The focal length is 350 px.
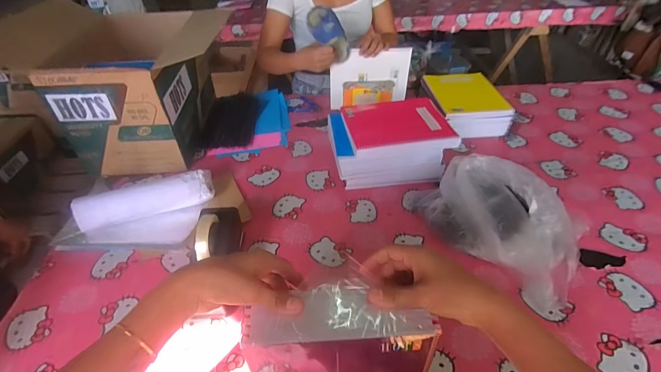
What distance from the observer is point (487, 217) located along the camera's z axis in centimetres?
68.9

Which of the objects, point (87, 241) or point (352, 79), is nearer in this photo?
point (87, 241)

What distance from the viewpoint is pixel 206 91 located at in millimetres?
1230

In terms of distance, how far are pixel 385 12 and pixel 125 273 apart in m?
1.182

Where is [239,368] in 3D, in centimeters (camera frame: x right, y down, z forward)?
(-15.2, 30.5, 58.0)

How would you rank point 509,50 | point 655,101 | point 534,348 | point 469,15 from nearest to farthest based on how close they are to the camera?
1. point 534,348
2. point 655,101
3. point 469,15
4. point 509,50

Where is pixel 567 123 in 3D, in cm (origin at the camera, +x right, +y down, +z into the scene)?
(78.0, -20.6, 115.2)

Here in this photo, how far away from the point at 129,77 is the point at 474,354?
0.909m

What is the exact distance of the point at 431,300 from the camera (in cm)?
36.0

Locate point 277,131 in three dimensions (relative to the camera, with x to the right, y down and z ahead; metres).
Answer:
(-0.173, -0.179, 1.139)

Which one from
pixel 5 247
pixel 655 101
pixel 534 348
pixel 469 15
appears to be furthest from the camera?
pixel 469 15

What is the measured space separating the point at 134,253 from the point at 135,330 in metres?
0.526

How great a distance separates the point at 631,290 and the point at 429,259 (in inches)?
22.90

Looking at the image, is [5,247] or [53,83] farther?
[5,247]

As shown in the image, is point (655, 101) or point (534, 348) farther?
point (655, 101)

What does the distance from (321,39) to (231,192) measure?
50.8 cm

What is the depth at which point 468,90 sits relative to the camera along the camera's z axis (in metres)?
1.159

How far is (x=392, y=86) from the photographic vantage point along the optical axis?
117.0 cm

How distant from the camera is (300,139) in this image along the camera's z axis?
3.628ft

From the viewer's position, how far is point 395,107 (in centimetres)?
98.3

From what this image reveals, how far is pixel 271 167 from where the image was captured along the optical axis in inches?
39.53

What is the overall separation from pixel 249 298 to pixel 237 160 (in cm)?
72.4

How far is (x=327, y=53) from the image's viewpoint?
102.1cm
